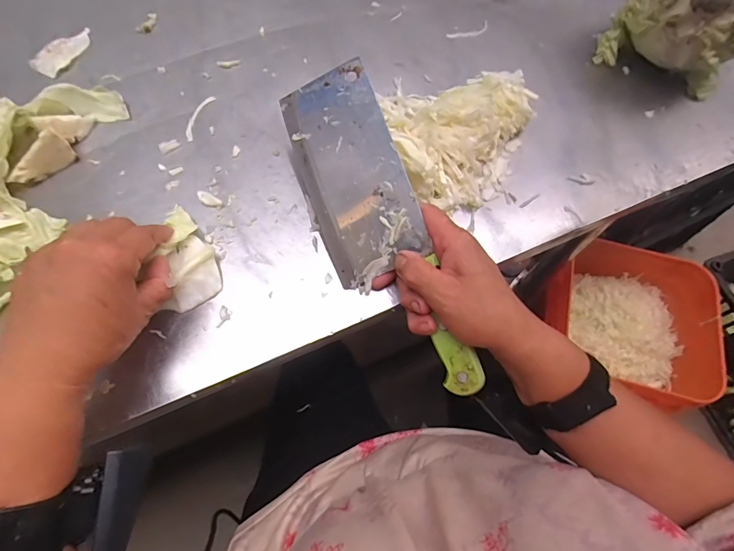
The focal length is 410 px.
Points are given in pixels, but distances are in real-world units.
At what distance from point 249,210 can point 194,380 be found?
6.07 inches

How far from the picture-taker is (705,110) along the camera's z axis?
426 mm

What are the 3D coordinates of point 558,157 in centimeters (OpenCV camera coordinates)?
(19.2, -11.7, 40.5)

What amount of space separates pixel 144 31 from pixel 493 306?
1.641 feet

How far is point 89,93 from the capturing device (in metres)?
0.43

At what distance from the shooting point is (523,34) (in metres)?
0.48

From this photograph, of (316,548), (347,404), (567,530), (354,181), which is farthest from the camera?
(347,404)

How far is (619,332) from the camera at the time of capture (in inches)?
34.39

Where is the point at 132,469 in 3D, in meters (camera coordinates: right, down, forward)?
(-0.156, 0.130, 0.285)

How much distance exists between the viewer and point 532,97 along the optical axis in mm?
408

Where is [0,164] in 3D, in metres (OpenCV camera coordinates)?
(-0.324, -0.098, 0.382)

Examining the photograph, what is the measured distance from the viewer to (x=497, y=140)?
411mm

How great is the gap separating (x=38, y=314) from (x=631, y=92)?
0.57 metres

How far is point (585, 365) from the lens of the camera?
29.7 centimetres

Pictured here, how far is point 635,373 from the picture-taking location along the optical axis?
862 mm

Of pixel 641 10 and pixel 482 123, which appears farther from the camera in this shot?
pixel 641 10

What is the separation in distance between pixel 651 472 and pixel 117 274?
39.2 cm

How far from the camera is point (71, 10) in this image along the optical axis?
50.7 cm

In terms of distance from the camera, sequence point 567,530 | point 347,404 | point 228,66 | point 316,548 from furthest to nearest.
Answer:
point 347,404 > point 228,66 > point 316,548 > point 567,530

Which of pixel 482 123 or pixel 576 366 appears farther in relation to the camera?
pixel 482 123

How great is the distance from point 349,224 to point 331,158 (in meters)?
0.06

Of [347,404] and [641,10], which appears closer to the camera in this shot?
[641,10]

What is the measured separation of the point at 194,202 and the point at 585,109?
1.335ft
